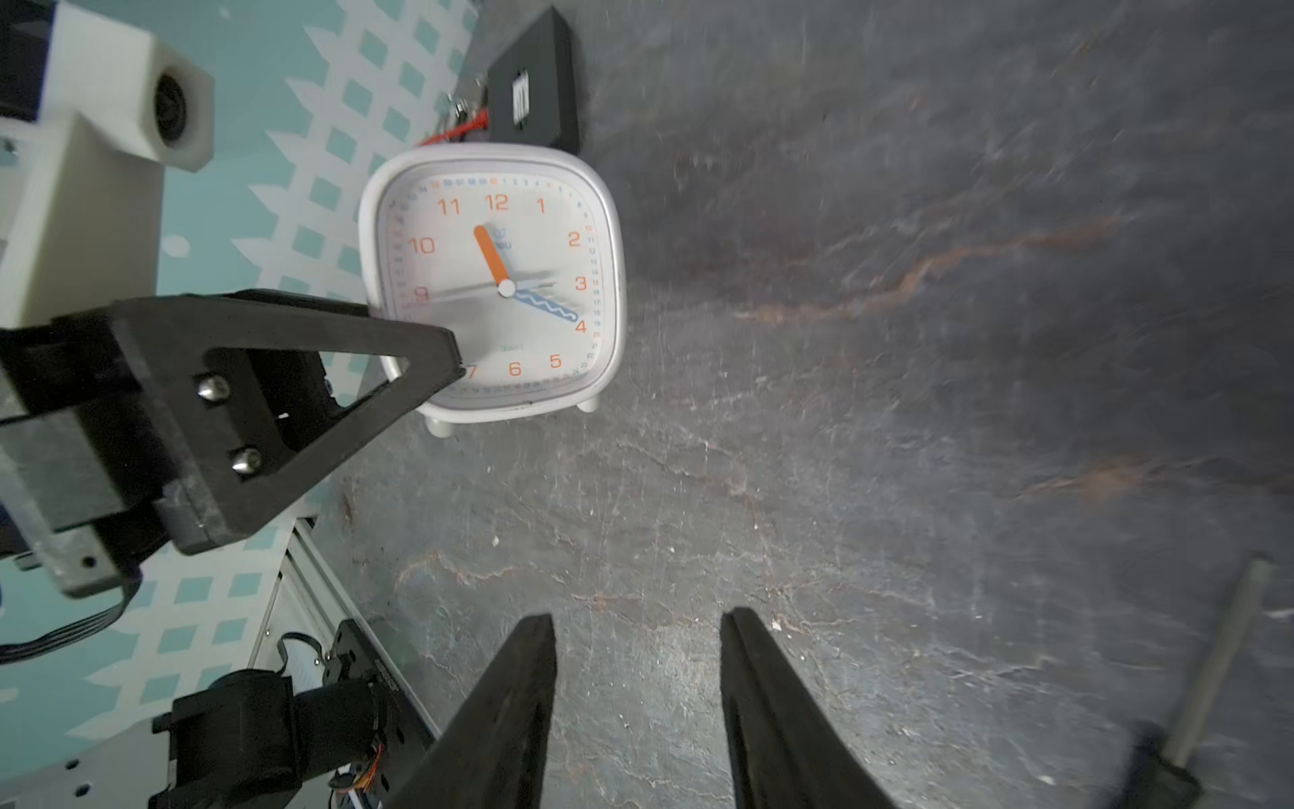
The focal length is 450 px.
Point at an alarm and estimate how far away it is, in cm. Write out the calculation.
Location: (533, 238)
Edges: (368, 302), (622, 259)
Size in pixels = √((622 − 368)² + (302 − 259)²) = 258 px
Physical size ≈ 9.8 cm
Distance = focal length × physical size / size in pixels = 450 × 9.8 / 258 = 17.1 cm
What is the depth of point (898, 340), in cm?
23.3
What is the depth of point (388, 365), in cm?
16.5
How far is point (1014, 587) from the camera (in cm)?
18.9
